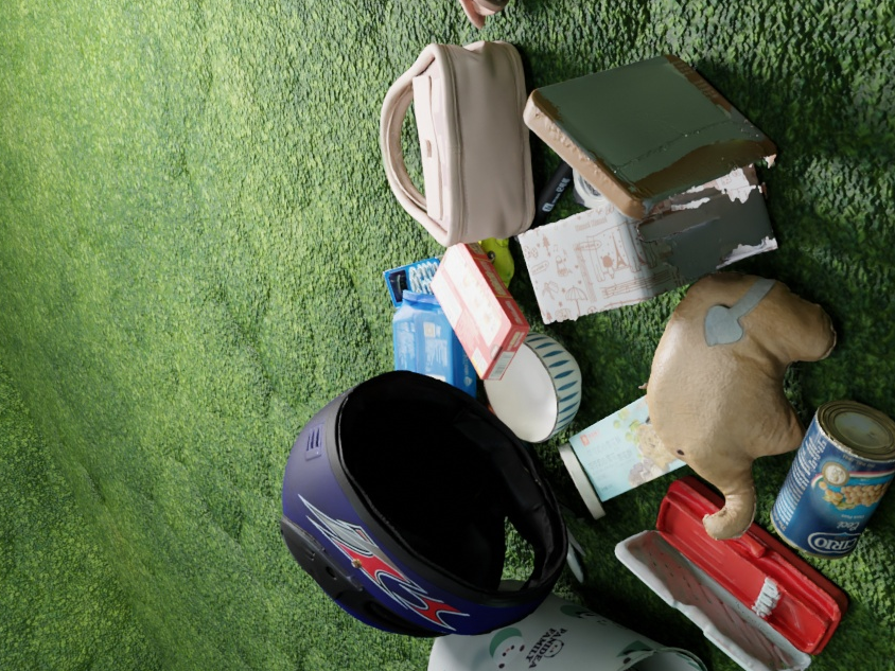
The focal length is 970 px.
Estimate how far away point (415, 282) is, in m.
1.147
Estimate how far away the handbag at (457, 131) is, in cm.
101.0
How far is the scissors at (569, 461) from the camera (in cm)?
110.9
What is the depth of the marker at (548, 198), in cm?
96.2
